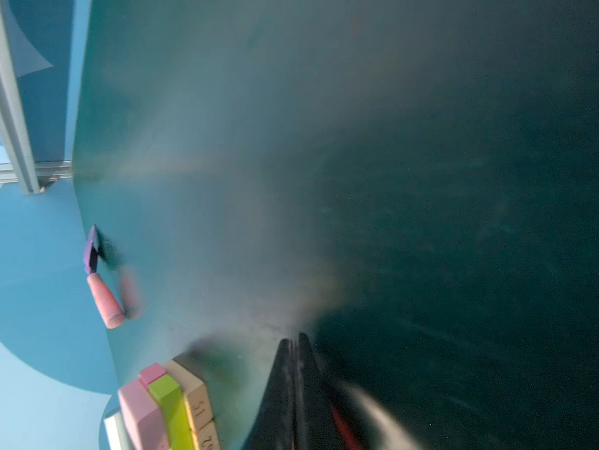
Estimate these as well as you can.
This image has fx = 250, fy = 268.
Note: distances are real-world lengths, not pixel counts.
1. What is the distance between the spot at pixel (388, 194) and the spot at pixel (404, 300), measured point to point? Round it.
The straight-line distance between the spot at pixel (388, 194) and the spot at pixel (404, 300) is 1 in.
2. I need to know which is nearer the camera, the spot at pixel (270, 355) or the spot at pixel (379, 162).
Looking at the spot at pixel (270, 355) and the spot at pixel (379, 162), the camera sits closer to the spot at pixel (379, 162).
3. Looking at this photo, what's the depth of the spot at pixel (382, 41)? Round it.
The estimated depth of the spot at pixel (382, 41) from the camera is 2 in.
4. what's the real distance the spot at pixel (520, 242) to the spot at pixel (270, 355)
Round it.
Between the spot at pixel (520, 242) and the spot at pixel (270, 355), the distance is 4 in.
